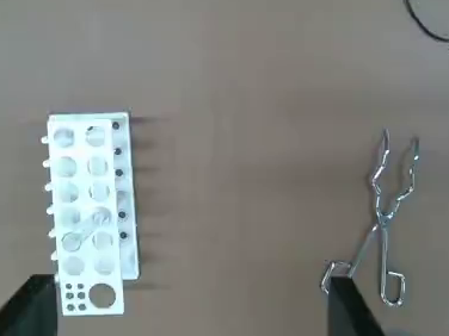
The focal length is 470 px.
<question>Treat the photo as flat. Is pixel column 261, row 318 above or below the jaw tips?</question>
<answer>below</answer>
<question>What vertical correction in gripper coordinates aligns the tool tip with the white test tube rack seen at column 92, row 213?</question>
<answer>down: 82 mm</answer>
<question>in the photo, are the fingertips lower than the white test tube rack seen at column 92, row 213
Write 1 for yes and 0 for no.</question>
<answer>1</answer>
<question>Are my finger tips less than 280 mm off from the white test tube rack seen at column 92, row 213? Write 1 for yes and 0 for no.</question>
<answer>0</answer>
